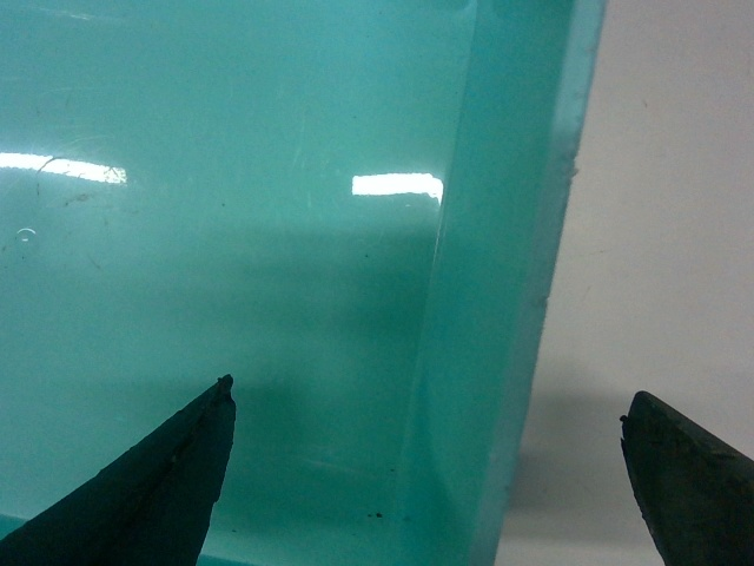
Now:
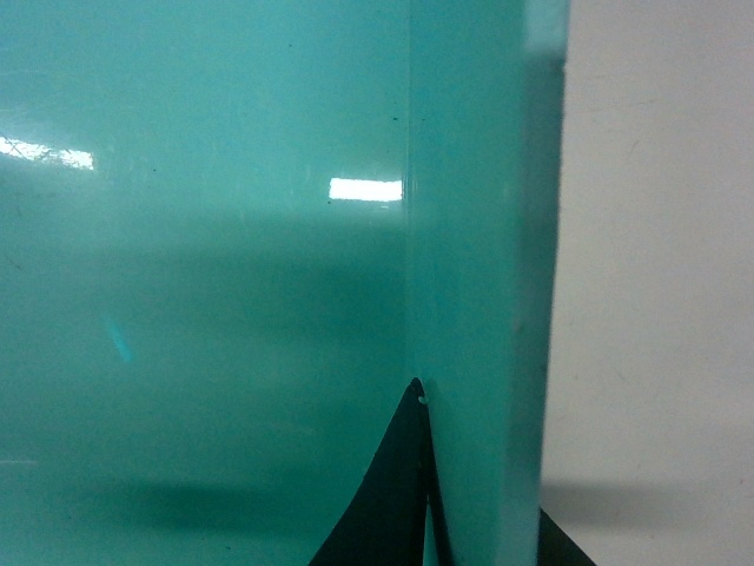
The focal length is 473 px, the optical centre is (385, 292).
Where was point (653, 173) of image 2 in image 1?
[603, 323]
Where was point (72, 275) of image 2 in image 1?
[108, 405]
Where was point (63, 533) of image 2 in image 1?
out of view
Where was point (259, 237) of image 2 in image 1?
[261, 376]
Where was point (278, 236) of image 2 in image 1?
[276, 376]
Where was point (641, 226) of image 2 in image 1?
[594, 369]
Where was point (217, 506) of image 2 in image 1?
out of view
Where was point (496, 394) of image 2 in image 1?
on the gripper
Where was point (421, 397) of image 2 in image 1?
on the gripper
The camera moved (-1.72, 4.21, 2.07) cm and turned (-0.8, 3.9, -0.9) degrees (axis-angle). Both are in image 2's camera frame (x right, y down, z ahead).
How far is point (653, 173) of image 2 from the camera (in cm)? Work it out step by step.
Same point in image 1: (603, 323)
Lens distortion: small
With the camera's turn undone = (603, 323) rotated by (0.8, -3.9, 0.9) degrees = (564, 319)
Shift in y = 319 - 173 = 146 px
Pixels from centre = 319 - 292 = 27 px
Depth = (focal length * move down - pixels from centre * move ahead) / shift = (473 * 4.21 - 27 * 2.07) / 146 = (1991.33 - 55.89) / 146 = 1935.44 / 146 = 13.3 cm
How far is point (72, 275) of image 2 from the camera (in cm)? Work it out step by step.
Same point in image 1: (108, 405)
Lens distortion: small
With the camera's turn undone = (108, 405) rotated by (0.8, -3.9, 0.9) degrees = (62, 398)
Shift in y = 398 - 275 = 123 px
Pixels from centre = 398 - 292 = 106 px
Depth = (focal length * move down - pixels from centre * move ahead) / shift = (473 * 4.21 - 106 * 2.07) / 123 = (1991.33 - 219.42) / 123 = 1771.91 / 123 = 14.4 cm
